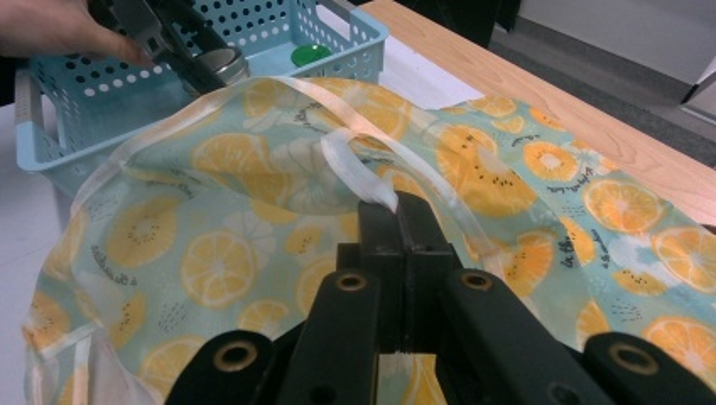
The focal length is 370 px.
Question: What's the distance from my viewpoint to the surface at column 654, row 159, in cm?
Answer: 34

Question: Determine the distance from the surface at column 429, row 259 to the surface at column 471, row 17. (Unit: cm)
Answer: 152

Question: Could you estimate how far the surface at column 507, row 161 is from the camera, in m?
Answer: 0.31

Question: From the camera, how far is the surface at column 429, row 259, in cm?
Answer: 8

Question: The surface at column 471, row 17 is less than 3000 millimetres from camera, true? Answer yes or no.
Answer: yes

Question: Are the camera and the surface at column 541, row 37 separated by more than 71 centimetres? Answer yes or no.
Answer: yes

